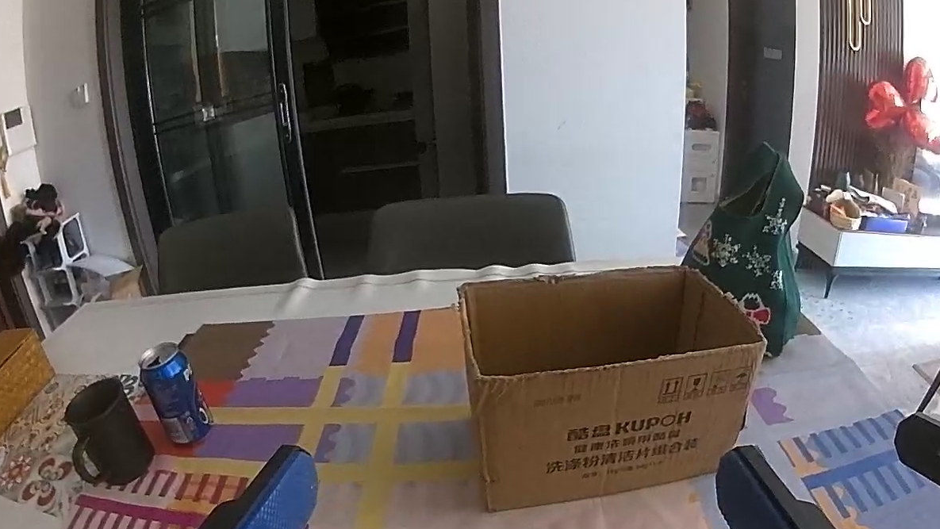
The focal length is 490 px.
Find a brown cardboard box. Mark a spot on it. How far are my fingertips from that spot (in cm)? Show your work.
Where the fingertips would meet: at (515, 437), depth ~ 13.1 cm
Brown cardboard box: at (603, 381), depth ~ 33.1 cm
Ahead = object depth - fingertip depth = 33.1 - 13.1 = 20.0 cm
Right of the fingertips ~ 6.0 cm
Down from the fingertips ~ 1.4 cm
Distance = sqrt(ahead**2 + right**2 + down**2) = sqrt(20.0**2 + 6.0**2 + 1.4**2) = 20.9 cm
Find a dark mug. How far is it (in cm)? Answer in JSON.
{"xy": [114, 442], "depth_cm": 37.6}
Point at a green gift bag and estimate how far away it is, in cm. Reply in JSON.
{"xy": [740, 249], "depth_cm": 52.9}
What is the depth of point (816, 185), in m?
2.291
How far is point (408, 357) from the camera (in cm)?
61.1
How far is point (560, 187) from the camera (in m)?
1.544
